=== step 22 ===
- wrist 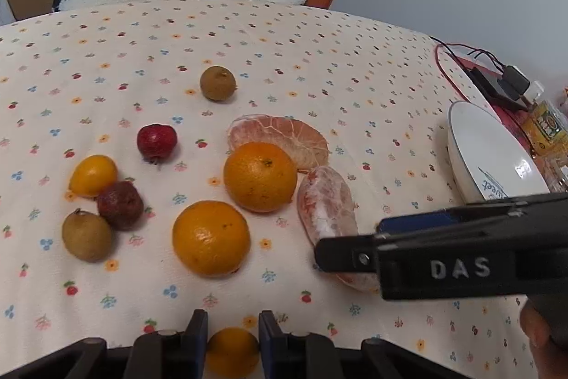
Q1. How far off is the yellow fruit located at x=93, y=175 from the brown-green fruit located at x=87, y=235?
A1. About 3.8 cm

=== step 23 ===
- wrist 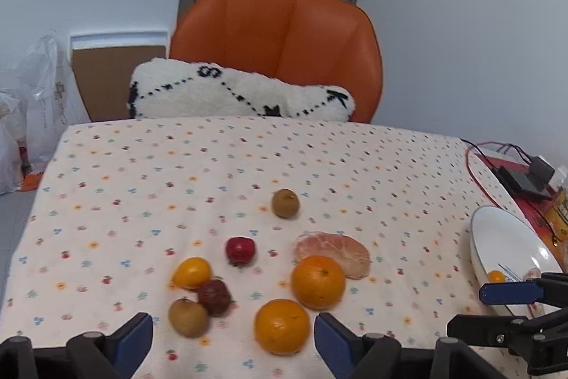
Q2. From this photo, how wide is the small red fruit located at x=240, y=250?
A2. About 2.5 cm

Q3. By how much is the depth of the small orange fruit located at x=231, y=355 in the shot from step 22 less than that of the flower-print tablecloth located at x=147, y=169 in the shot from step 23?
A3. 20.4 cm

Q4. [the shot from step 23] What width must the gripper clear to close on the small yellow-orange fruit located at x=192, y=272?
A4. About 2.9 cm

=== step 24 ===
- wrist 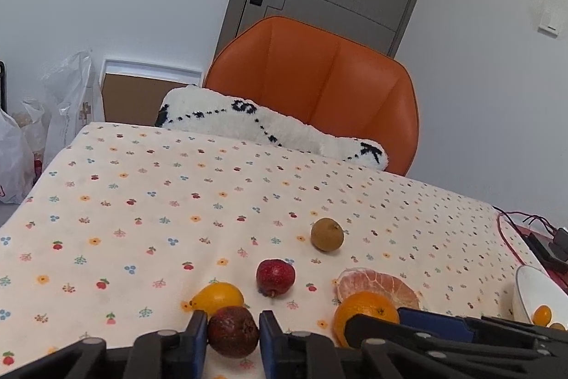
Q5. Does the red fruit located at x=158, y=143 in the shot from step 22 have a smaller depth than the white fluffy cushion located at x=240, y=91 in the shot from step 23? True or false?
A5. True

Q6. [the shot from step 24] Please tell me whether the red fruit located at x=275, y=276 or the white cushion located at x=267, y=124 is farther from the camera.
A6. The white cushion

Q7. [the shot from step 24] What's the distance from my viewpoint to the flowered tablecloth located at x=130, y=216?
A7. About 24.4 cm

